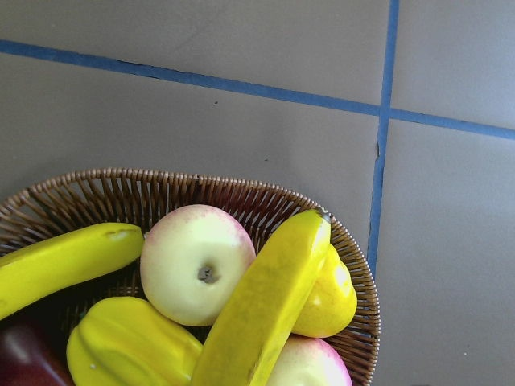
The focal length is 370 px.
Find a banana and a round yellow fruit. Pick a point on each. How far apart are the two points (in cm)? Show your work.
Banana: pixel (68, 259), depth ≈ 23.6 cm
Round yellow fruit: pixel (327, 313), depth ≈ 25.1 cm
Offset in the image plane ≈ 17.2 cm
Depth offset = 25.1 - 23.6 = 1.5 cm
Distance = √(offset in the image plane² + depth offset²) = √(17.2² + 1.5²) = 17.3 cm
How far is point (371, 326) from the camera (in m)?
0.30
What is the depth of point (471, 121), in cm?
37.6
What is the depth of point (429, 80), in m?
0.36
